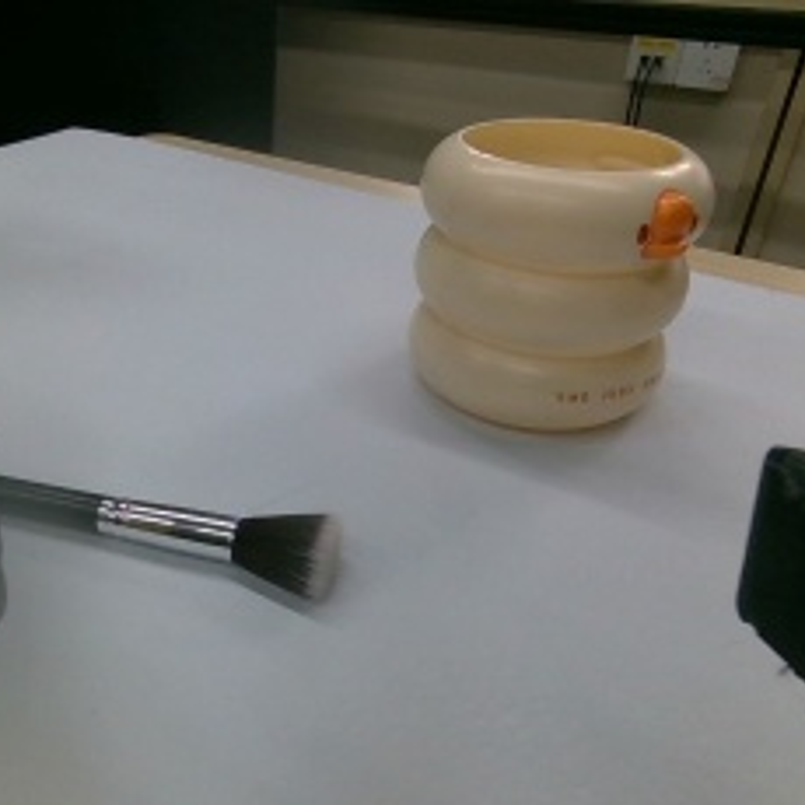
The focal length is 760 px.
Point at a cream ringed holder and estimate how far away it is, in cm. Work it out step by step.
Pixel: (554, 257)
Edges: (414, 263), (686, 285)
Size in the image = sqrt((686 - 414)^2 + (285 - 263)^2) = 273 px
Actual size ≈ 9.7 cm
Depth = focal length * actual size / size in the image = 760 * 9.7 / 273 = 27.0 cm
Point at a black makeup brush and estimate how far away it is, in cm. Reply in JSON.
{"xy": [173, 523], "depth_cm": 23.4}
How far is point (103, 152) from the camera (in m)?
0.635
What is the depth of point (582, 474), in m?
0.272
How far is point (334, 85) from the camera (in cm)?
173.0
